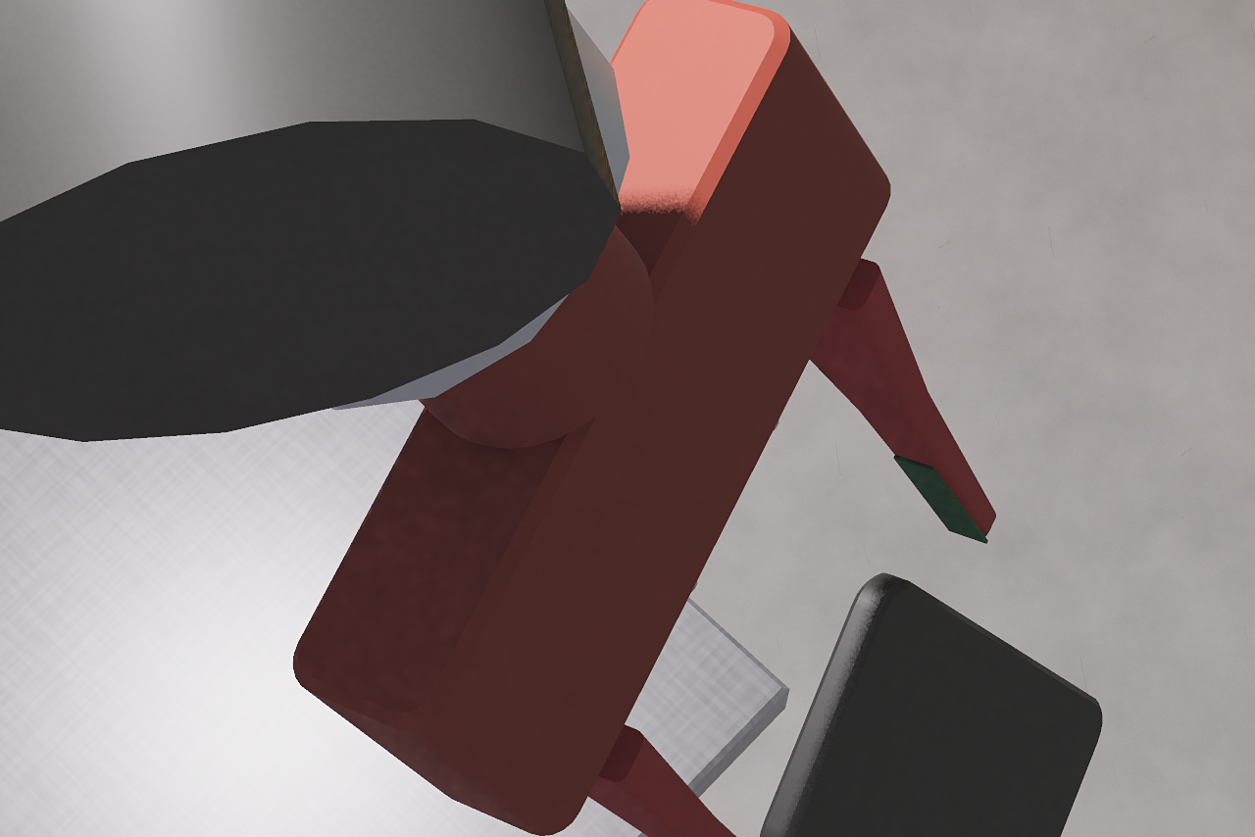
How far off is the point at (x=1159, y=219) from whoever took this picture?
1) 7556 mm
2) 3730 mm
3) 909 mm
4) 1841 mm
4)
From this vantage point, how far off is the point at (x=643, y=322)?
1) 521 mm
2) 761 mm
3) 357 mm
1)
what is distance of the point at (x=870, y=245) to the camera
1) 1186 mm
2) 2836 mm
3) 767 mm
4) 1834 mm
4)
What is the distance between the camera and the point at (x=696, y=224)?
1) 1372 mm
2) 536 mm
3) 2195 mm
4) 857 mm
2)
What distance separates the point at (x=827, y=234) from the camera?
1) 574 mm
2) 1252 mm
1)
Is the point at (x=1029, y=141) at a shallower depth than the point at (x=160, y=575)?
1) No
2) Yes
1)
